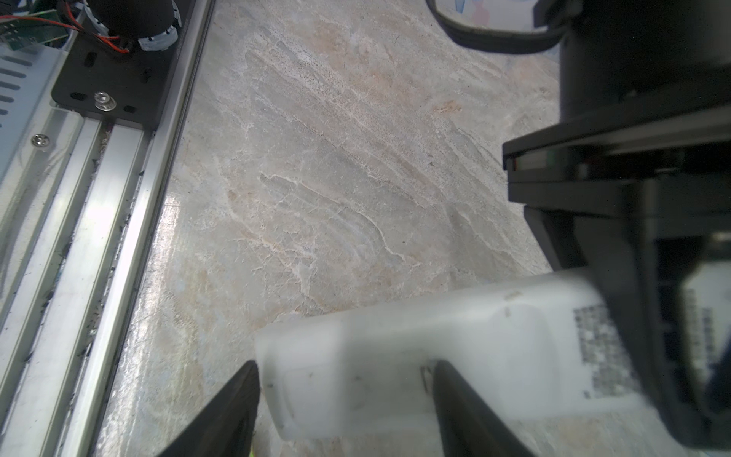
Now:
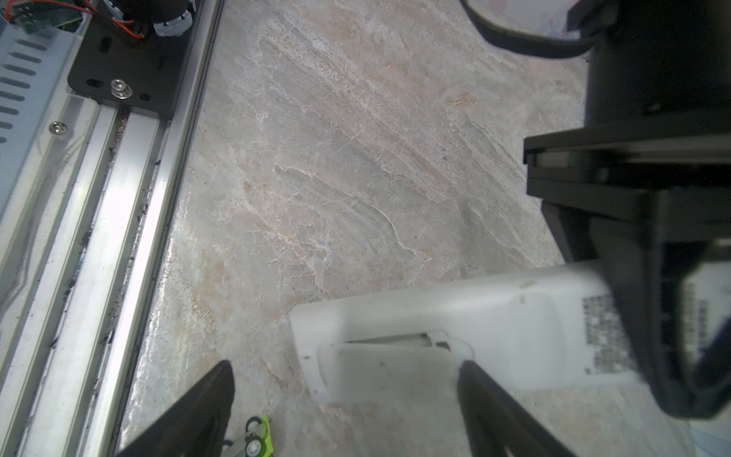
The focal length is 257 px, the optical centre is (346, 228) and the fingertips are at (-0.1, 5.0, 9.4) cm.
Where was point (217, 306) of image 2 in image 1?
[200, 315]
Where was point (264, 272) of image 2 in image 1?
[249, 280]
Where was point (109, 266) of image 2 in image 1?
[89, 276]
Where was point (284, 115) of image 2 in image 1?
[269, 124]
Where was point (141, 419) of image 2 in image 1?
[116, 435]
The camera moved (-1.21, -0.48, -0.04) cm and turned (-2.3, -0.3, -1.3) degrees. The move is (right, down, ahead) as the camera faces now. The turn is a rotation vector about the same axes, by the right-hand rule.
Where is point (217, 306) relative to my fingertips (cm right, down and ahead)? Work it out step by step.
In image 1: (200, 315)
Lens distortion: small
With the camera's turn undone = (200, 315) rotated by (2.3, 0.3, 1.3) degrees = (202, 300)
Disparity in x = 202 − 217 = -15 px
Pixels from centre = 202 − 346 = -144 px
Depth = (focal length × move right − pixels from centre × move ahead) / disparity = (257 × (-1.21) − (-144) × (-0.04)) / (-15) = (-310.97 − 5.76) / (-15) = -316.73 / (-15) = 21.1 cm
Right of the camera ≈ -10.5 cm
Down from the camera ≈ 6.0 cm
Offset = (right, down, depth) − fingertips = (-10.5, 6.0, 21.1) − (-0.1, 5.0, 9.4) = (-10.4, 1.0, 11.7) cm
Between the fingers? no
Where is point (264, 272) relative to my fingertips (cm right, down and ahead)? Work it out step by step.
In image 1: (249, 280)
Lens distortion: small
With the camera's turn undone = (249, 280) rotated by (2.3, 0.3, 1.3) degrees = (250, 267)
Disparity in x = 250 − 264 = -14 px
Pixels from centre = 250 − 346 = -96 px
Depth = (focal length × move right − pixels from centre × move ahead) / disparity = (257 × (-1.21) − (-96) × (-0.04)) / (-14) = (-310.97 − 3.84) / (-14) = -314.81 / (-14) = 22.5 cm
Right of the camera ≈ -7.1 cm
Down from the camera ≈ 3.6 cm
Offset = (right, down, depth) − fingertips = (-7.1, 3.6, 22.5) − (-0.1, 5.0, 9.4) = (-7.0, -1.4, 13.1) cm
Between the fingers? no
